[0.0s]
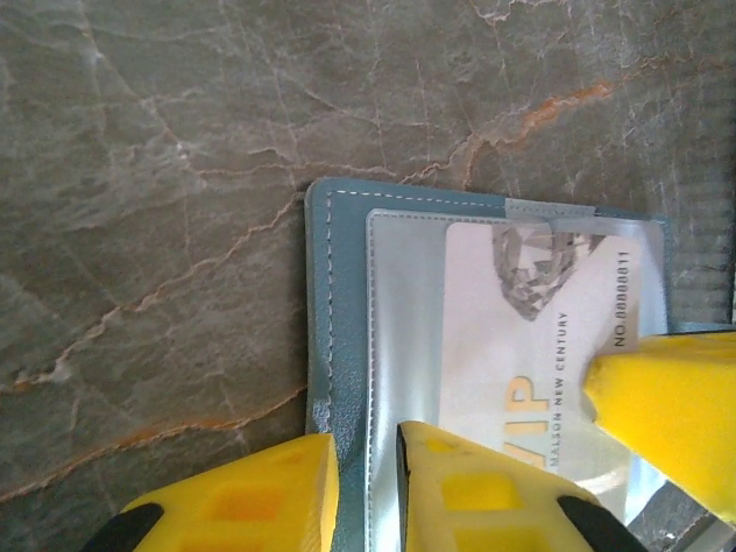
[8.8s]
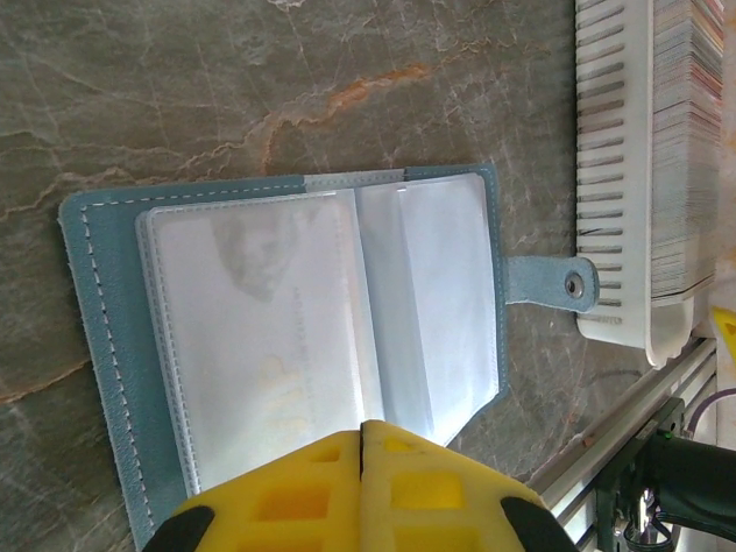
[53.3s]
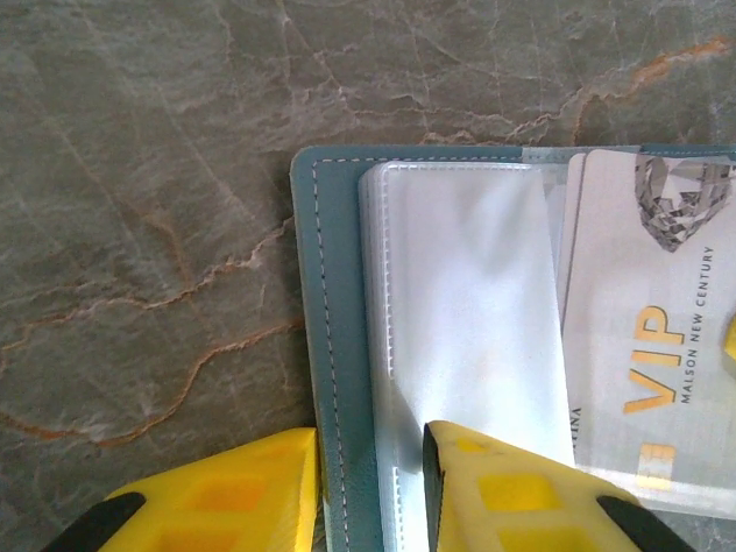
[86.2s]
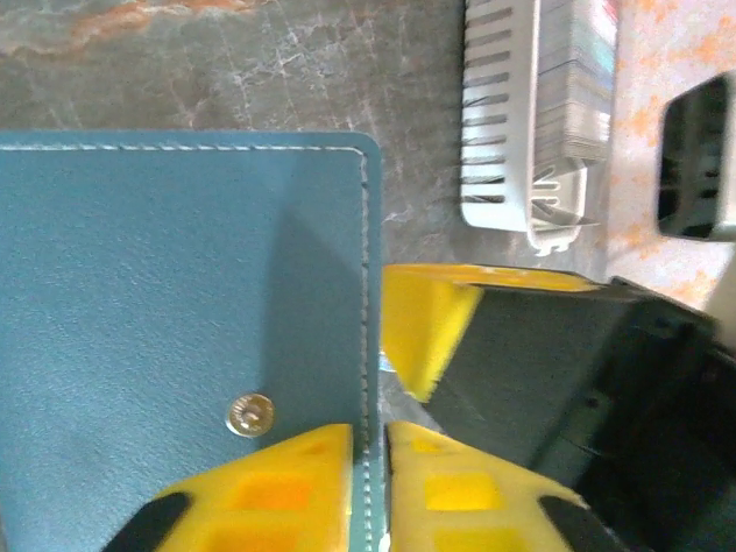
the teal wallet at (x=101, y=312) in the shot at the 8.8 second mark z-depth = 9.1 cm
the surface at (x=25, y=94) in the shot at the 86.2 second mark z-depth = 9.3 cm
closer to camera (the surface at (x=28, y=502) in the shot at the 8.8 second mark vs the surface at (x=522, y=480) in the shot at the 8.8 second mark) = the surface at (x=28, y=502) in the shot at the 8.8 second mark
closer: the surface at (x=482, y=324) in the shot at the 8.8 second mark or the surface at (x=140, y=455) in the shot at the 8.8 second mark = the surface at (x=140, y=455) in the shot at the 8.8 second mark
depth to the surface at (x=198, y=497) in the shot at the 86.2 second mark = 6.4 cm
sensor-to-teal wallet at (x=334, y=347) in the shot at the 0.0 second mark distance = 9.0 cm
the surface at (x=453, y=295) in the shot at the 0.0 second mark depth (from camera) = 10.5 cm
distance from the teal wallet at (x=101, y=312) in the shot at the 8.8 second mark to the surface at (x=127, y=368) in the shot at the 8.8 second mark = 1.3 cm
